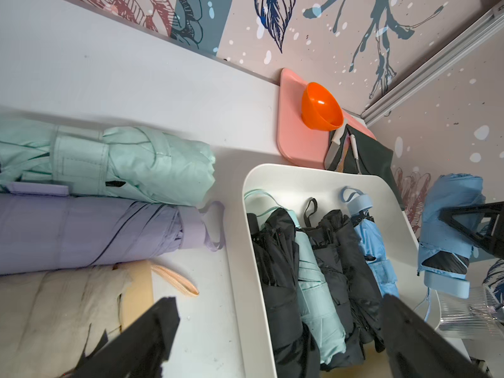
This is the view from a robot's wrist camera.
Tell me: left or right, which way does the mint-green folded umbrella at [111, 160] have to move in this photo to be in line with the gripper?
right
is the mint-green folded umbrella at [111, 160] down or up from the lilac umbrella at [78, 232] in the photo? one word answer
up
is the pale pink-cream umbrella at [46, 311] sitting to the left of the fingers? Write 1 for yes and 0 for no.
1
which direction should the gripper slide sideways so it gets farther from the lilac umbrella at [78, 232]?
right
Relative to where the lilac umbrella at [78, 232] is in the frame, is the pale pink-cream umbrella at [46, 311] up or down?
down
